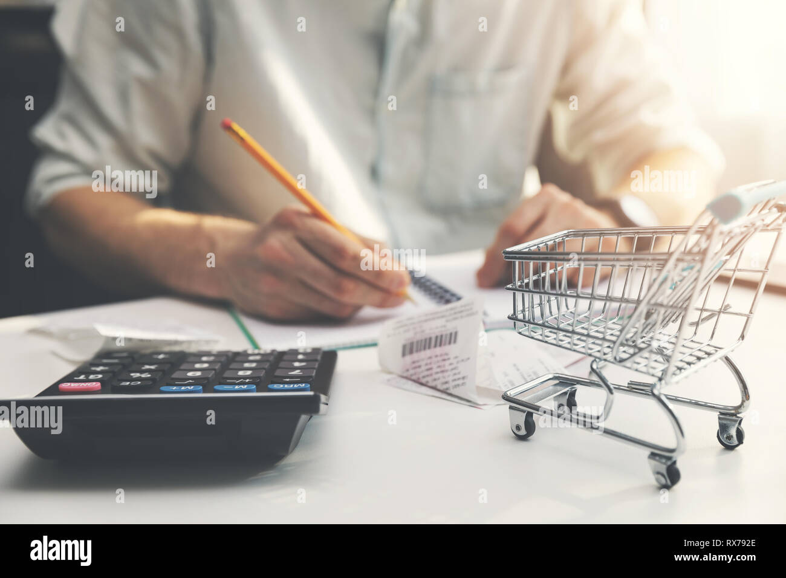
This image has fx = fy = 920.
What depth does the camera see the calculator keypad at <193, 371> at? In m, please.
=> 0.415
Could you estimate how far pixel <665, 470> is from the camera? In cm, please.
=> 36.1
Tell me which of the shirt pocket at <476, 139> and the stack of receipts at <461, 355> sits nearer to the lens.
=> stack of receipts
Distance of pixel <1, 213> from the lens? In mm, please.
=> 853
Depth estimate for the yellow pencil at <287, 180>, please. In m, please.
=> 0.545
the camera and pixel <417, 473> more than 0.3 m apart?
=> Yes.
